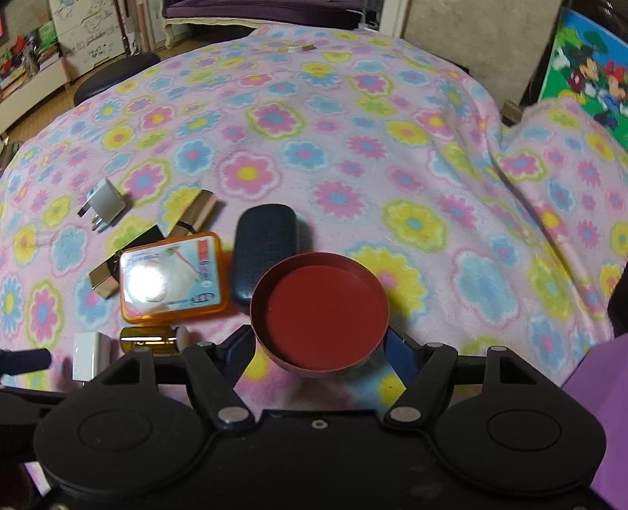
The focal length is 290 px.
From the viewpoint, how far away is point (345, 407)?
0.165m

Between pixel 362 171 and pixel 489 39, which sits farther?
pixel 489 39

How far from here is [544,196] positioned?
0.886 feet

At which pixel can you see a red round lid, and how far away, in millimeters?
(320, 312), 142 millimeters

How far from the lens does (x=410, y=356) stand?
104 mm

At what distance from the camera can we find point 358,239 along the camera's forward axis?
231 mm

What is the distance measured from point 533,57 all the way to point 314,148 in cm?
55.2

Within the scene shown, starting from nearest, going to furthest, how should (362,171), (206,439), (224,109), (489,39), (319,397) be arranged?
(206,439) → (319,397) → (362,171) → (224,109) → (489,39)

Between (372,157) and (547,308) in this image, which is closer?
(547,308)

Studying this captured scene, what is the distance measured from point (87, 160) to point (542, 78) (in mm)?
830

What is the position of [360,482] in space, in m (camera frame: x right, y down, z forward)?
(0.006, 0.038, 0.038)

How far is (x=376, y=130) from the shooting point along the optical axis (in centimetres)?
31.9

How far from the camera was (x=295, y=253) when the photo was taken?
19.4cm

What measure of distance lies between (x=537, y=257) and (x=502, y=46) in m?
0.522

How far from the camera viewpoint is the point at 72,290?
0.201 m

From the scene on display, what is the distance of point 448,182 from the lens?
27.1cm

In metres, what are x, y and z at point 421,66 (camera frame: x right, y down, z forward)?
(0.170, -0.329, 0.403)

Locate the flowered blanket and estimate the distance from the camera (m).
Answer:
(353, 157), 0.287 m
